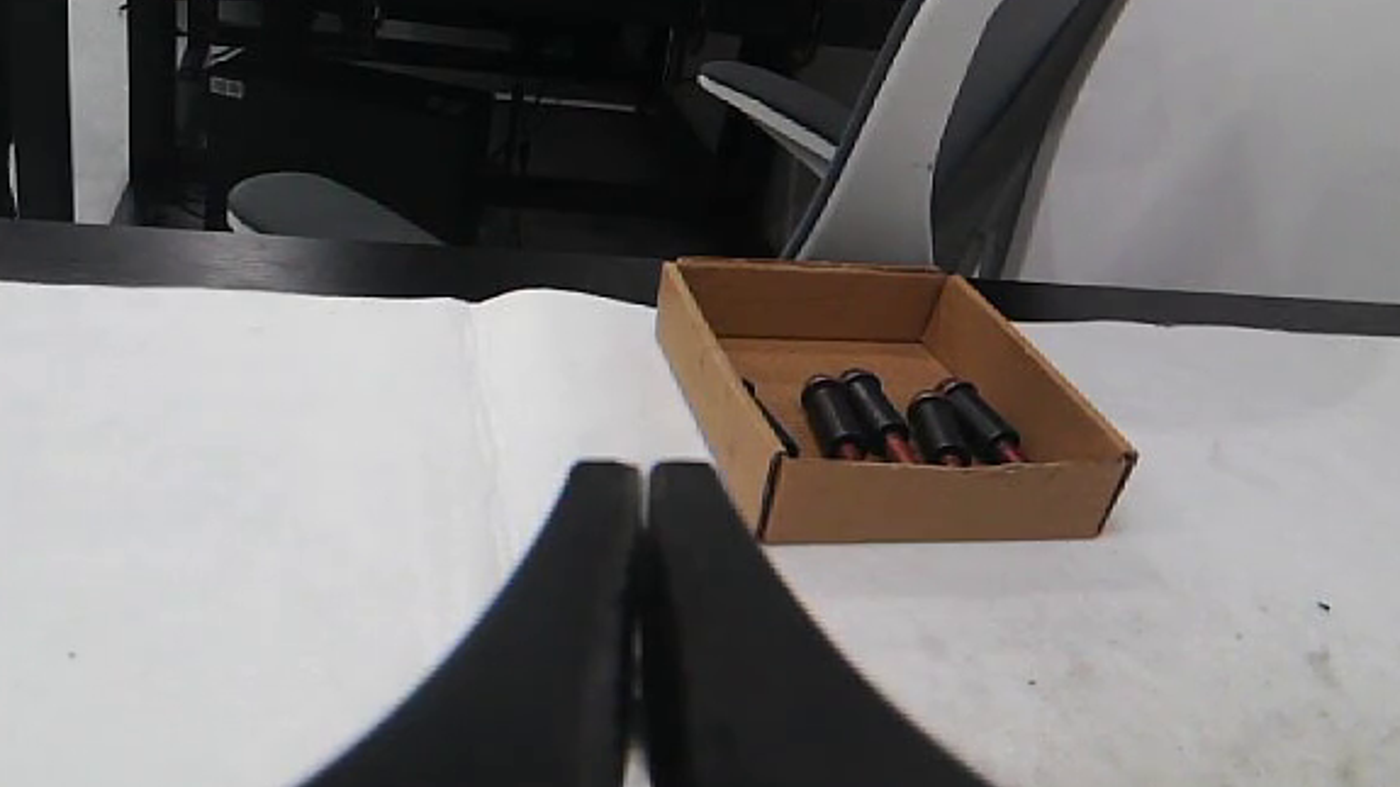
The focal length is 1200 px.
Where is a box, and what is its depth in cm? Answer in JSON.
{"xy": [768, 325], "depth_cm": 58.6}
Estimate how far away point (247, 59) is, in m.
1.886
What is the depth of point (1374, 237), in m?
1.009
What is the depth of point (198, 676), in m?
0.344
